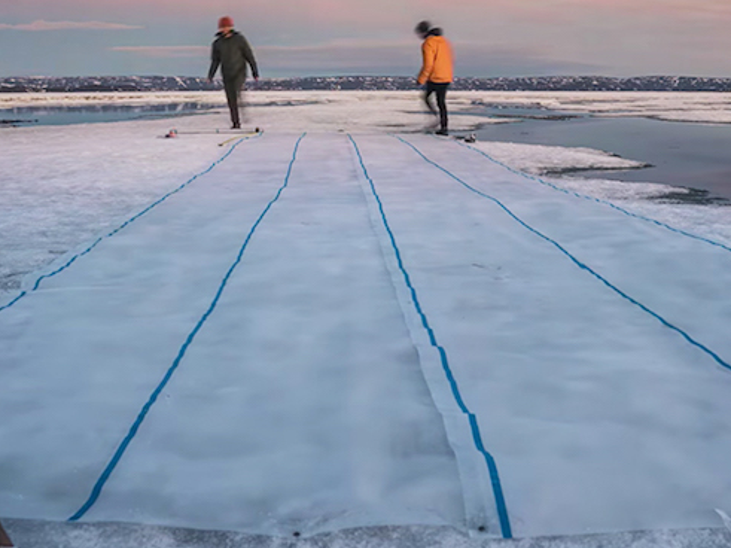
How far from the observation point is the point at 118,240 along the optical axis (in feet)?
13.7

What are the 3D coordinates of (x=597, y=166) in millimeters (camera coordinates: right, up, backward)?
(2609, 1218, -8570)

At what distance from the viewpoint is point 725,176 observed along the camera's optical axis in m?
8.08

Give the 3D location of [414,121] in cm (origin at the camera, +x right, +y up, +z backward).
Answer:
(97, 302, -1495)

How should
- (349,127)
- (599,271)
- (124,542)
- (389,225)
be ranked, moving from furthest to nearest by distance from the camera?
(349,127) → (389,225) → (599,271) → (124,542)

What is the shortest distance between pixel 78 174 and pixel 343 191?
2.95 meters

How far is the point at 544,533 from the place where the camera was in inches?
65.4

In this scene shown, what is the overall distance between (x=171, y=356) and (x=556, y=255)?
2111 millimetres

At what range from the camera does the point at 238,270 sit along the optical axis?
360 cm

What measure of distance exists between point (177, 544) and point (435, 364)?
1.08 metres

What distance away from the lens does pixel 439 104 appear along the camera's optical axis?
11441 mm

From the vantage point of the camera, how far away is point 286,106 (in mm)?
21913

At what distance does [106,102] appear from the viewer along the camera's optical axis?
28022 millimetres

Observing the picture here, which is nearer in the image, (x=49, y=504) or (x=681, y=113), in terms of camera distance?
(x=49, y=504)

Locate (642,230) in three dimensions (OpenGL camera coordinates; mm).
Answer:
(1600, 256, -4418)

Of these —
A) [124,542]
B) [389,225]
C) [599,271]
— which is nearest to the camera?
[124,542]

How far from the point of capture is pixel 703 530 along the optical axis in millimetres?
1689

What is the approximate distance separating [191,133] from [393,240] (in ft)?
26.3

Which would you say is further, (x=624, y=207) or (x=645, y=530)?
(x=624, y=207)

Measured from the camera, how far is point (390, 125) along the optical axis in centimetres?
1360

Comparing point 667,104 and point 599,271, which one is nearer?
point 599,271

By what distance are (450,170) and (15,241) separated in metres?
3.97
